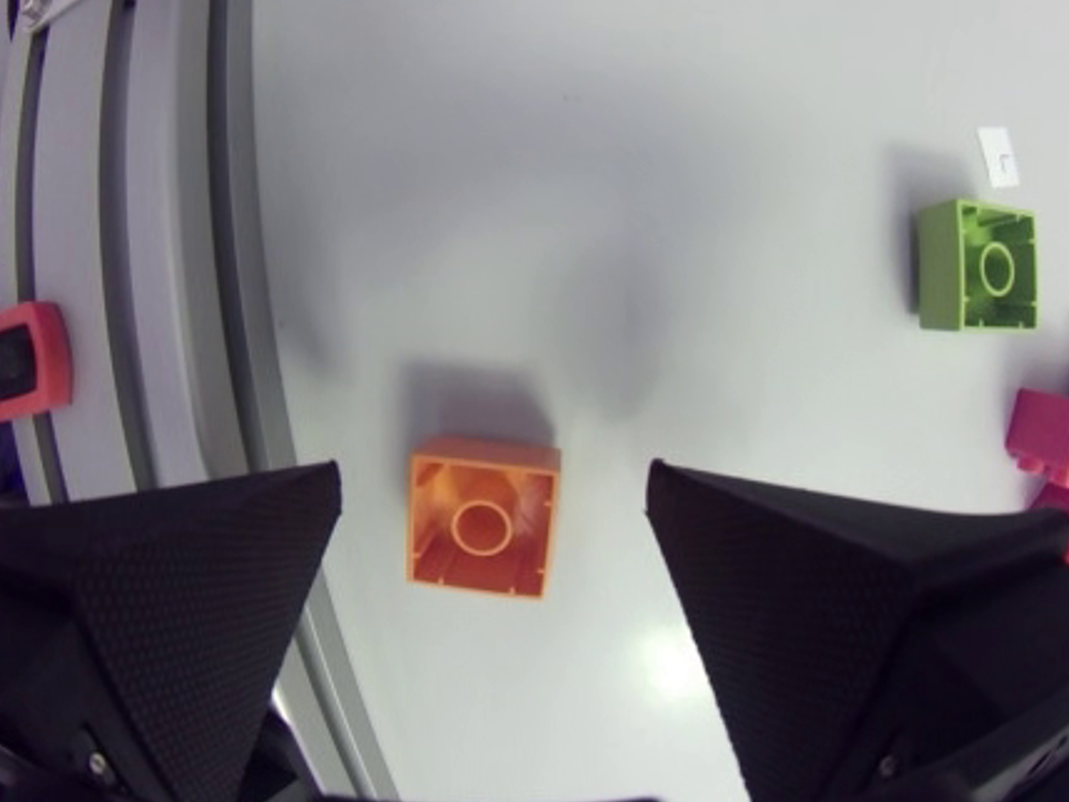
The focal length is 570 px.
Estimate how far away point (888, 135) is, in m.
0.121
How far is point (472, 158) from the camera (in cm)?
13.6
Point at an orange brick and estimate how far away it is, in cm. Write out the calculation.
Location: (482, 521)
Edges: (410, 511), (554, 523)
Span in pixels = √((554 − 410)² + (523 − 511)²) = 144 px
Real span ≈ 3.1 cm
Depth = focal length × real span / span in pixels = 570 × 3.1 / 144 = 12.3 cm
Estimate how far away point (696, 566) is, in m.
0.087
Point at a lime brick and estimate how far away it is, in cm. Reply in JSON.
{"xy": [973, 265], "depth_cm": 10.2}
